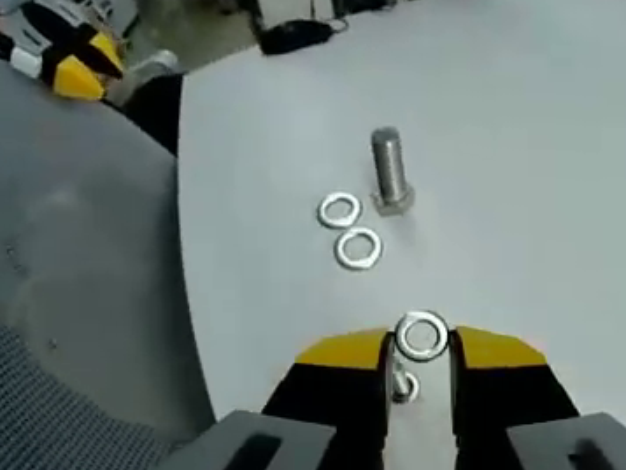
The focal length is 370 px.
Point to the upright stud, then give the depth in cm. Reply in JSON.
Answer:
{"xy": [391, 172], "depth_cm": 25.1}

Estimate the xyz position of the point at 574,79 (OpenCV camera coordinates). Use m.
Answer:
(0.294, -0.173, 0.322)

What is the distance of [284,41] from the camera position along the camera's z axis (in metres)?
0.497

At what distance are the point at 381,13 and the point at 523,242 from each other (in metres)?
0.489

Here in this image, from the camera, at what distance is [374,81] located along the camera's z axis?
40.2cm

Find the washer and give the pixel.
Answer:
(421, 335)

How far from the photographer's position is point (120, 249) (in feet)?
0.962

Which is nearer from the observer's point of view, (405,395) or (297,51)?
(405,395)

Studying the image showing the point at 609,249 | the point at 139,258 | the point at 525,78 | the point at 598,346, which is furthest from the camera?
the point at 525,78

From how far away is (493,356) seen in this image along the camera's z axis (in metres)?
0.086

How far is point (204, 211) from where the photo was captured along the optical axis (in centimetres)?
33.6

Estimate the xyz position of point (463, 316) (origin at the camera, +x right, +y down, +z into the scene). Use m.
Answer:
(0.091, 0.054, 0.216)

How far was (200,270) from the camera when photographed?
0.965ft

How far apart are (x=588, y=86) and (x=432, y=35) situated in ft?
0.763

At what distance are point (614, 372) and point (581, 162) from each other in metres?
0.188

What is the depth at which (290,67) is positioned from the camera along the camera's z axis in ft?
1.557

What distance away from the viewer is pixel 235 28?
9.731 ft

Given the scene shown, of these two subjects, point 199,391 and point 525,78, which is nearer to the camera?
point 199,391

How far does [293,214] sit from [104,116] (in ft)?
0.743
